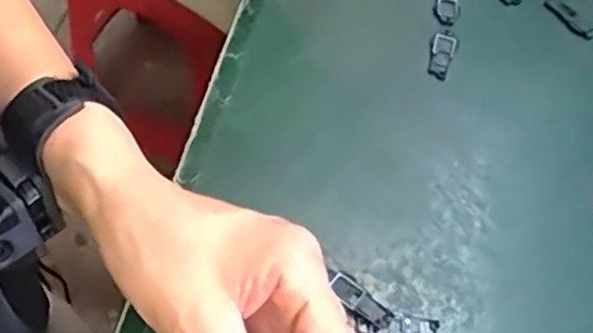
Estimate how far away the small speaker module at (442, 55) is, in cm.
43.2
